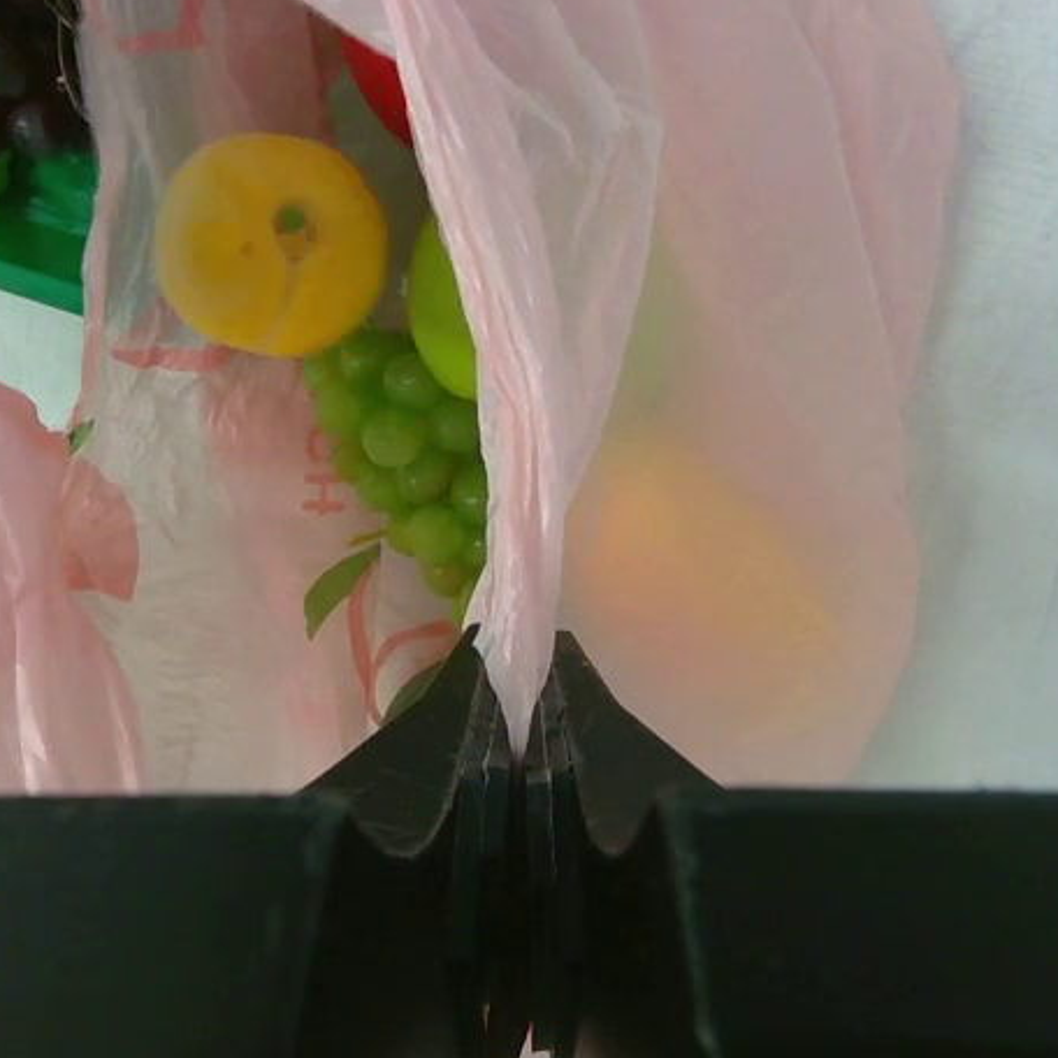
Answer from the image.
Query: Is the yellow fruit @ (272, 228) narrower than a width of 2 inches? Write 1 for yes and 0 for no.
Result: 0
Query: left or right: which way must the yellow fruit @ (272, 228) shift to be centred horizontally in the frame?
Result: right
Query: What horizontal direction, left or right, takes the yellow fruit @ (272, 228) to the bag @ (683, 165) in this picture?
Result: right
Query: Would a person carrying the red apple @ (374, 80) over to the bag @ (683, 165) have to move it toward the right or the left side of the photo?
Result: right
